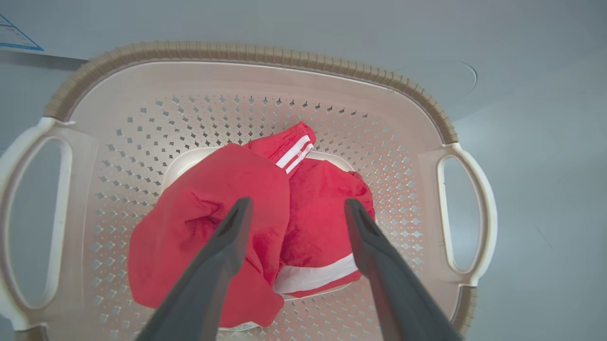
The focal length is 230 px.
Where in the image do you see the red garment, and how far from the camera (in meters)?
(189, 213), 0.113 meters

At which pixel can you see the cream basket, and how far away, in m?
(247,52), 0.163 m

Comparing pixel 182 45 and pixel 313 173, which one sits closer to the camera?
pixel 182 45

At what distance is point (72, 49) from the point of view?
0.222 m

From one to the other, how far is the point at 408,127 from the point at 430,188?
0.178 feet

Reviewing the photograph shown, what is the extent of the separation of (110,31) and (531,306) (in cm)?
64.0

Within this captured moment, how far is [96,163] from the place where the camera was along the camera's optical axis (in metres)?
0.159

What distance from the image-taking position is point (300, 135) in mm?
214

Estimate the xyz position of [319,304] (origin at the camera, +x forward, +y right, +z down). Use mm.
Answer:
(214, 15, 129)

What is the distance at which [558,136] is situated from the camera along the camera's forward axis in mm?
443

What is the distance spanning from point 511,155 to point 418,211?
0.337m

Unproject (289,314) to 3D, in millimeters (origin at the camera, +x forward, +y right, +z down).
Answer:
(206, -13, 132)

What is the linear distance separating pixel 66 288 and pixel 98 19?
210 millimetres

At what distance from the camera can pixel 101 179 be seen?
6.40 inches

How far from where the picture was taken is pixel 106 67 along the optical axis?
0.139 metres

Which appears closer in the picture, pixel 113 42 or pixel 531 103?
pixel 113 42

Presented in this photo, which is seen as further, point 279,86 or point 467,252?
point 467,252

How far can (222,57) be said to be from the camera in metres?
0.163

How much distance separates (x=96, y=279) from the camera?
15.1 centimetres
